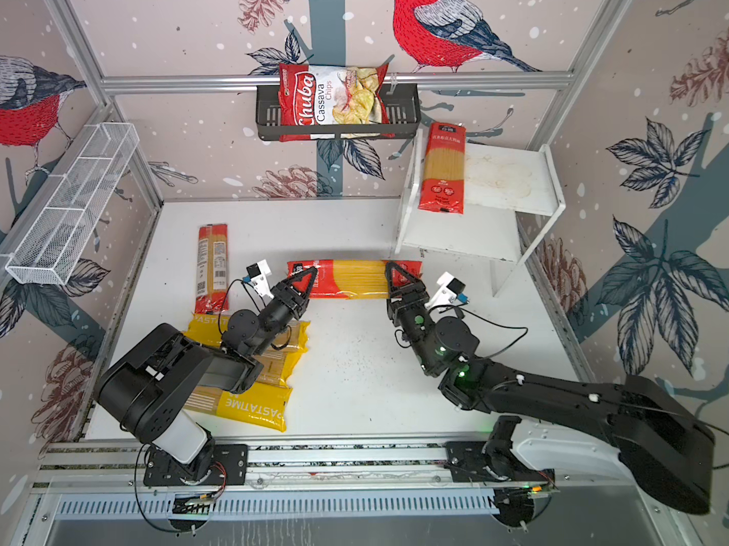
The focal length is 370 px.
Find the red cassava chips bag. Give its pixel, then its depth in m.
(309, 94), 0.886 m
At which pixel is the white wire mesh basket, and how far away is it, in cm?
(50, 248), 71.8 cm
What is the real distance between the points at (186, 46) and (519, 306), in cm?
108.5
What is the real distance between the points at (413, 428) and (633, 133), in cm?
76.9
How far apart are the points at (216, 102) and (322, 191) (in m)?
0.441
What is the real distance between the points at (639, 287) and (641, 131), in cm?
32.1
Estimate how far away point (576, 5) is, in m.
0.846
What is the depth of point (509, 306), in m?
0.987
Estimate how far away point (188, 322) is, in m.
0.942
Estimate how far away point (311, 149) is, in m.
1.151
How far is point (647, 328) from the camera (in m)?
0.756
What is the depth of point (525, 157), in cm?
85.8
